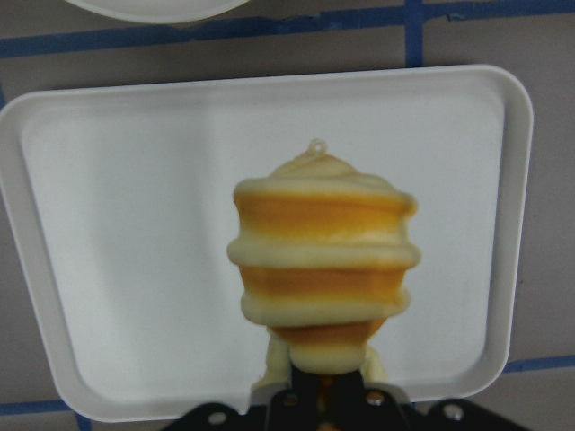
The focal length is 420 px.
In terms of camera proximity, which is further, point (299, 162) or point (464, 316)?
point (464, 316)

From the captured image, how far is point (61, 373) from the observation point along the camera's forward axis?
0.28 m

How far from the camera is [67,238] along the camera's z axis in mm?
261

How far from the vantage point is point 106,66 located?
0.764ft

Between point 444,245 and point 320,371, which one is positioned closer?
point 320,371

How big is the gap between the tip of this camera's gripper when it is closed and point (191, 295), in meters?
0.14

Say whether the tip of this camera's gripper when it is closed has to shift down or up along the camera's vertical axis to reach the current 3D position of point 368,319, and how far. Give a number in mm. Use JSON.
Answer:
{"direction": "up", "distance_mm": 30}

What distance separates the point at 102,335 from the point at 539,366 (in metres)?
0.31

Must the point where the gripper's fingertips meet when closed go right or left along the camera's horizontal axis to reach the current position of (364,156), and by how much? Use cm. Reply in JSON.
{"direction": "right", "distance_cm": 3.2}

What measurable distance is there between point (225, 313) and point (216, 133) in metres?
0.12

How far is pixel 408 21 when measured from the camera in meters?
0.23

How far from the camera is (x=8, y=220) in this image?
10.14 inches

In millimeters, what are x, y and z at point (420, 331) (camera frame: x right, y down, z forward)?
(88, 82, 287)

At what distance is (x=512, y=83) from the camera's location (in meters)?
0.23

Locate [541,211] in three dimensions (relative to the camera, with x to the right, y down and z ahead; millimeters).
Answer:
(159, -1, 265)

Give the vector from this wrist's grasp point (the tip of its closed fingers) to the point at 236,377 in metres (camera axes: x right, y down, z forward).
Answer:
(-0.051, 0.057, 0.134)

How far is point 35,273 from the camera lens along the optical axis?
26.2 centimetres

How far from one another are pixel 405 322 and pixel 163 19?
23.6 centimetres

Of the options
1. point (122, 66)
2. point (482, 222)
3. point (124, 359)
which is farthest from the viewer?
point (124, 359)

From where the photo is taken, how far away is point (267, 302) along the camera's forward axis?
119 mm

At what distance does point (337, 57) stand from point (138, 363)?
240 mm

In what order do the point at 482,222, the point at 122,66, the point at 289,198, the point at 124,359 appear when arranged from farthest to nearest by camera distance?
the point at 124,359, the point at 482,222, the point at 122,66, the point at 289,198

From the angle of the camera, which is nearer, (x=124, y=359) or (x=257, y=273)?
(x=257, y=273)

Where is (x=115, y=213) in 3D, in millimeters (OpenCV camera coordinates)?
(-110, 0, 257)

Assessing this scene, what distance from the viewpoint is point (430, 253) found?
0.27 meters

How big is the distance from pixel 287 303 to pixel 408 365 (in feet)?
0.70

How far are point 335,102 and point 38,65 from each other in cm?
16.9
